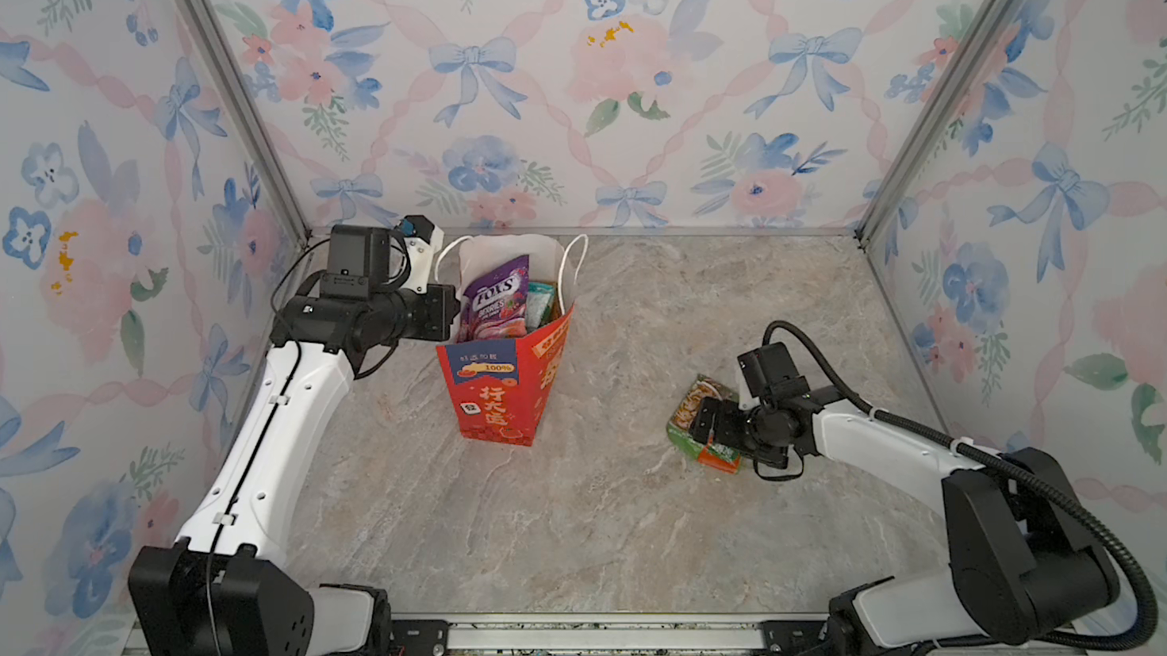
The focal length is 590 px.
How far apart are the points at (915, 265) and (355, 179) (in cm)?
108.9
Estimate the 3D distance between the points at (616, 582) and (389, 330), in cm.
47.6
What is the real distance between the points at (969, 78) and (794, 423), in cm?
70.6
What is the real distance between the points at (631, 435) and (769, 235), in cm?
55.8
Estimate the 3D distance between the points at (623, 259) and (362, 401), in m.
0.564
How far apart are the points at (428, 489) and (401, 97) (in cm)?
65.8
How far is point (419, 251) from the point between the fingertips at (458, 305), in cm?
11.4
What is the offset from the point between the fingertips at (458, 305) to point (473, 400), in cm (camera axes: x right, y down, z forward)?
1.4, 13.6, 5.1
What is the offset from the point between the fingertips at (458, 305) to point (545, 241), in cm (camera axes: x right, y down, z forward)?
11.7, -9.2, 6.5
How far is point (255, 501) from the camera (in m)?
0.429
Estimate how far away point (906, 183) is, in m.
1.130
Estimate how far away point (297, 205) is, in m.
1.210
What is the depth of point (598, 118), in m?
1.074
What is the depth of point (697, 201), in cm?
121.5
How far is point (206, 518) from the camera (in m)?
0.420
